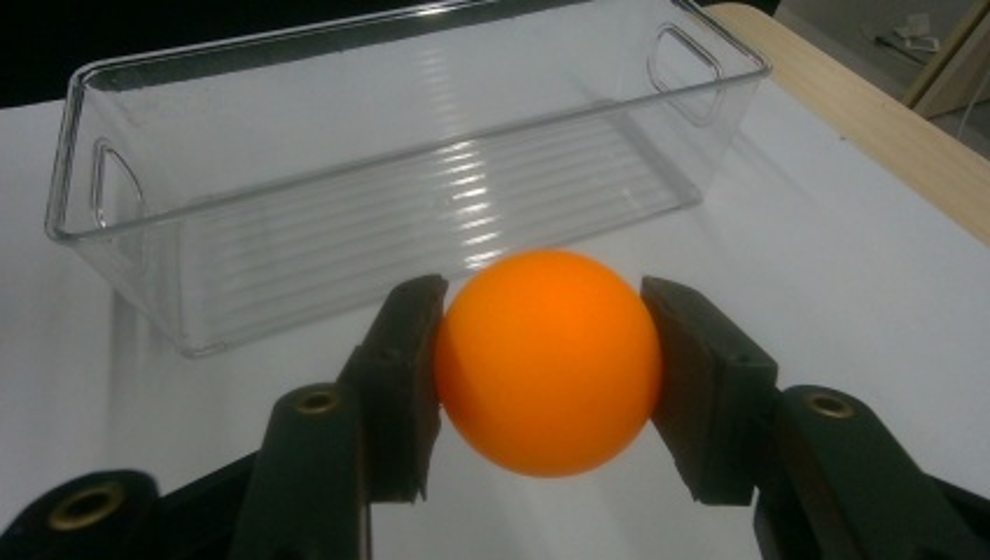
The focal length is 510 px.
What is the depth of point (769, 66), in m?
0.198
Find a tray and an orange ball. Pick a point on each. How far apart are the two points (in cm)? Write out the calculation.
Tray: at (416, 129), depth: about 27.6 cm
Orange ball: at (547, 341), depth: about 6.9 cm
Offset in the image plane: about 10.3 cm
Depth offset = 27.6 - 6.9 = 20.7 cm
Straight-line distance = sqrt(offset in the image plane^2 + depth offset^2) = sqrt(10.3^2 + 20.7^2) = 23.1 cm
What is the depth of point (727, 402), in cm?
6.9
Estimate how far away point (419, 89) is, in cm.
25.6
